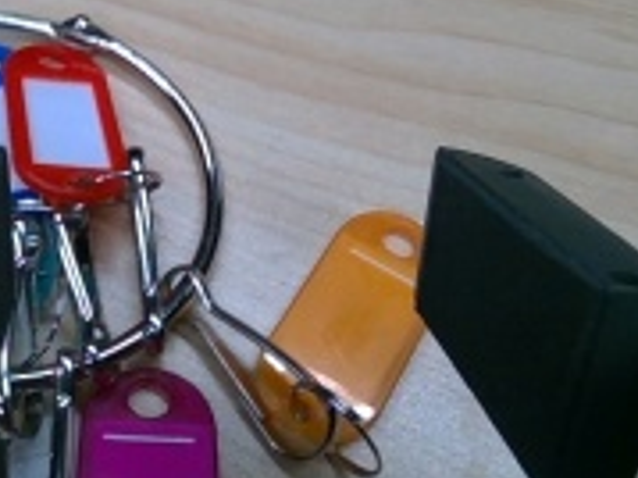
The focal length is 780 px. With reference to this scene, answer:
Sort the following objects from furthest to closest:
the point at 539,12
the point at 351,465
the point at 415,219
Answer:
the point at 539,12 → the point at 415,219 → the point at 351,465

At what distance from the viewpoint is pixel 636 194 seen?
0.171 m

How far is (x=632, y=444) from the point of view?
3.20 inches

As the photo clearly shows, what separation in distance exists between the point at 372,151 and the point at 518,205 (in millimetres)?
76

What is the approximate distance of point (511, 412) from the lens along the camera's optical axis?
8.9cm

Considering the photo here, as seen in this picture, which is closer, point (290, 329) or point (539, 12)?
point (290, 329)

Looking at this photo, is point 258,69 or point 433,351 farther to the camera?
point 258,69

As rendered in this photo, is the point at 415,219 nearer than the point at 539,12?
Yes

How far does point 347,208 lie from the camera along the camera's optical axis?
156mm

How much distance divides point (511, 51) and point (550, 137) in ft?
0.078

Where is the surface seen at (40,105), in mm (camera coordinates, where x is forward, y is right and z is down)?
(141, -53, -26)

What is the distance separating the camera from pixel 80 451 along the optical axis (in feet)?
0.384

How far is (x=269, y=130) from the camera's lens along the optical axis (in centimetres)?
16.1

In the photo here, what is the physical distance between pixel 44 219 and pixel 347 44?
8.3 centimetres

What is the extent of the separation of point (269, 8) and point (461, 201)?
0.098m

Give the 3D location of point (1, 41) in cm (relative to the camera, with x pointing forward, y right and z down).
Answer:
(15.9, -6.9, -4.4)

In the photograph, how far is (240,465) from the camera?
5.04 inches

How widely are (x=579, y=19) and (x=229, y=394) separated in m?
0.124

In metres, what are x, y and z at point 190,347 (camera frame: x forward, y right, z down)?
(0.135, -0.023, 0.019)

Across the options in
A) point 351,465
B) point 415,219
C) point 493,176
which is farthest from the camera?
point 415,219

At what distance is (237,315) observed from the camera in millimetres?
140

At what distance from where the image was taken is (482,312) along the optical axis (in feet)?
0.304
